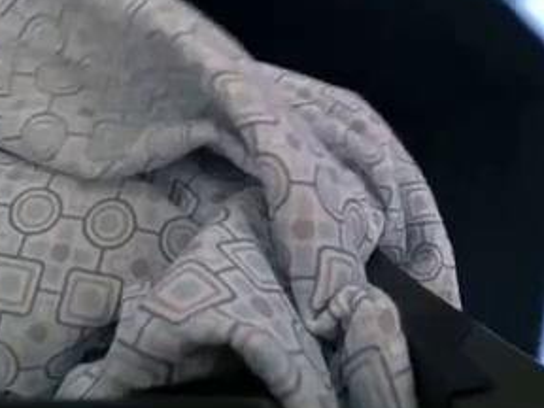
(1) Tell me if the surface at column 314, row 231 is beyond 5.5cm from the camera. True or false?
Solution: True
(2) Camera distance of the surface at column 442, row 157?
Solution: Approx. 31cm
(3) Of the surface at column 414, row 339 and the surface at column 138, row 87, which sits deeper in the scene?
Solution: The surface at column 138, row 87
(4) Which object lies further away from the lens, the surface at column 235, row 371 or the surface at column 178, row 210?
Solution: The surface at column 178, row 210
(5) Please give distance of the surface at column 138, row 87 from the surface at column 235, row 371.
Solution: Approx. 7cm
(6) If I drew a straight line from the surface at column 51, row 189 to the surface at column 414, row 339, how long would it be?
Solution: Approx. 7cm
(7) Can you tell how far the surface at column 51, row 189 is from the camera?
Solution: Approx. 11cm
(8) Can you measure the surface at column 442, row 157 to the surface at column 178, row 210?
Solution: Approx. 23cm
